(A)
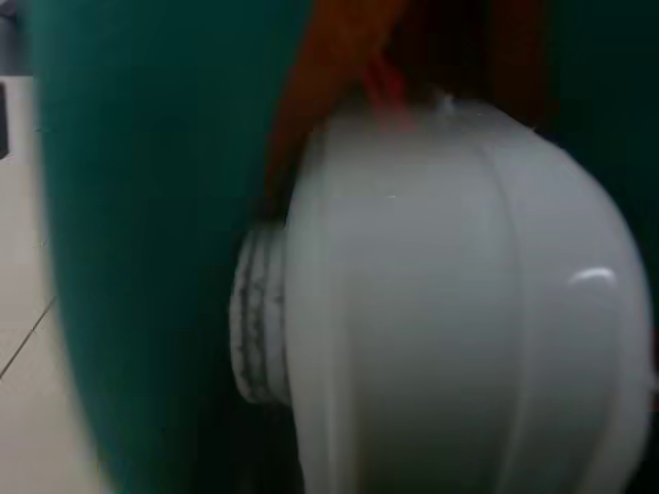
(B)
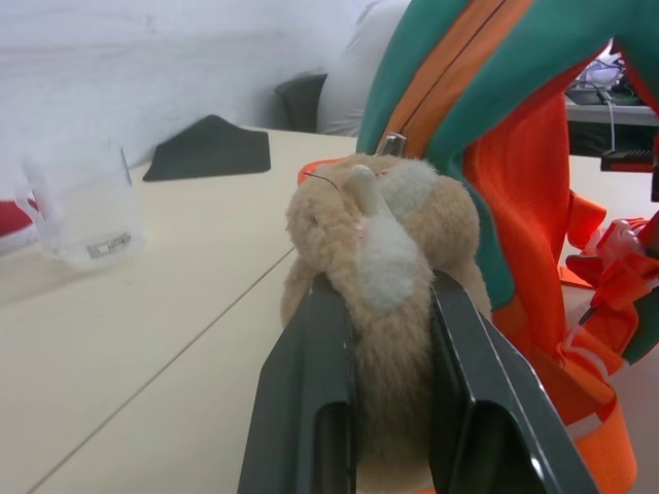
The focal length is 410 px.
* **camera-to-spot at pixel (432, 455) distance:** 0.069 metres
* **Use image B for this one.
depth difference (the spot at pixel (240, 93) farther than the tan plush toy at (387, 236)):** 0.732 metres
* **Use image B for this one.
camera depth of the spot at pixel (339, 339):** 0.061 metres
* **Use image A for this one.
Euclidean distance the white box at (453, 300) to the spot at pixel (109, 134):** 0.044 metres
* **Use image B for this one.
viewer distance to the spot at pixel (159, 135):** 0.683 metres
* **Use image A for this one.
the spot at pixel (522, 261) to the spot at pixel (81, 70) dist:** 0.054 metres
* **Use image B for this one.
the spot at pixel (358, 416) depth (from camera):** 0.064 metres
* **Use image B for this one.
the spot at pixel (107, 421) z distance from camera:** 0.235 metres
